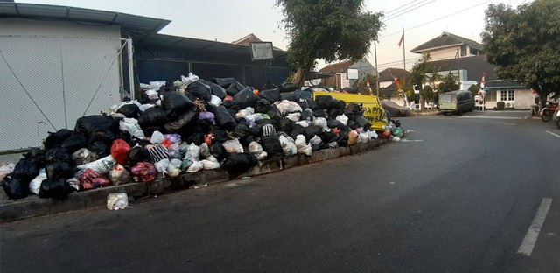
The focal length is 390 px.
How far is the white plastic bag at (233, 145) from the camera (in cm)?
726.2
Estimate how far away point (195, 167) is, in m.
6.633
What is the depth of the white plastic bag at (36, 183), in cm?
545.7
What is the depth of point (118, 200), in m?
5.430
